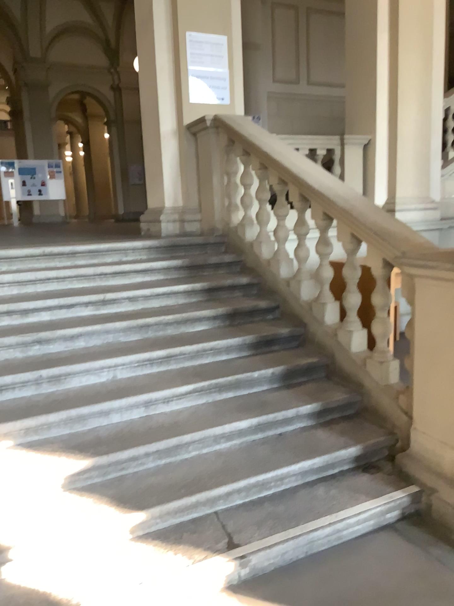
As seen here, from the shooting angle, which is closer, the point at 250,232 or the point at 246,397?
the point at 246,397

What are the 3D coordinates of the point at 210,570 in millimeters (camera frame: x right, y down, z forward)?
(-62, 1096, 2020)

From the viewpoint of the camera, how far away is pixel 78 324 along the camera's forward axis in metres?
3.29

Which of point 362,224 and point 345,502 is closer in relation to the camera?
point 345,502

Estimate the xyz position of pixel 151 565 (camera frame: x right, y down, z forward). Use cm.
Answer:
(-30, 109, 204)

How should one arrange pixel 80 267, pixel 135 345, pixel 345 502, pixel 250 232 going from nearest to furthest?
pixel 345 502 → pixel 135 345 → pixel 80 267 → pixel 250 232

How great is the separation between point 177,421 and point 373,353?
47.9 inches

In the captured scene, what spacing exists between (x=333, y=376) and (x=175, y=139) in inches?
113

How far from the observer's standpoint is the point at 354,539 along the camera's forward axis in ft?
7.82

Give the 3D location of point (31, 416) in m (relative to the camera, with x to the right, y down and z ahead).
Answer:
(-1.01, 0.62, 2.60)

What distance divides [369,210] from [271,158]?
0.96 m

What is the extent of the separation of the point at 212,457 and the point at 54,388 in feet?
3.13

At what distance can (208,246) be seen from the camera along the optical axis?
4.44 meters

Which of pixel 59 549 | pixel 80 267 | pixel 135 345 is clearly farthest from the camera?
pixel 80 267

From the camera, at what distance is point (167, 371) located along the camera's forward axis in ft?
10.0

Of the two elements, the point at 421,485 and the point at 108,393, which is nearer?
the point at 421,485

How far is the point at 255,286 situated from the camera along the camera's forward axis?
4027mm

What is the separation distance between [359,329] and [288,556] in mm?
1380

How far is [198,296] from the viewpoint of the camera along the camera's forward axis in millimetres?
3785

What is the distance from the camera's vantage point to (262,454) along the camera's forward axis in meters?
2.62

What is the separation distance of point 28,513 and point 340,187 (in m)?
2.48

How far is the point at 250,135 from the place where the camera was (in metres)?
3.88

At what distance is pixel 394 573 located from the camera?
2146mm
